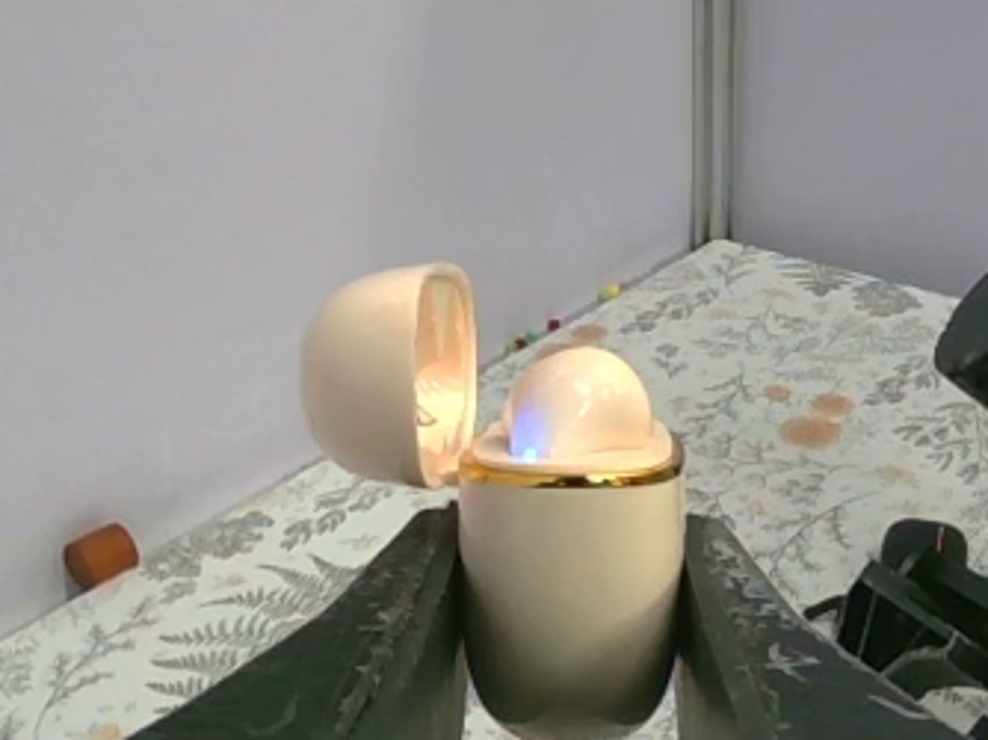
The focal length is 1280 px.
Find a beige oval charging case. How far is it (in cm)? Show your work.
Pixel: (566, 531)
Endpoints: (388, 272), (658, 697)
Size in pixels = sqrt((658 - 388)^2 + (697 - 272)^2) = 504 px
Actual size: about 4.9 cm
Distance = focal length * actual size / size in pixels = 1280 * 4.9 / 504 = 12.4 cm
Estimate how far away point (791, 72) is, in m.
1.047
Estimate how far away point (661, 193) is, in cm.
108.6
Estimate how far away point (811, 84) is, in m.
1.042
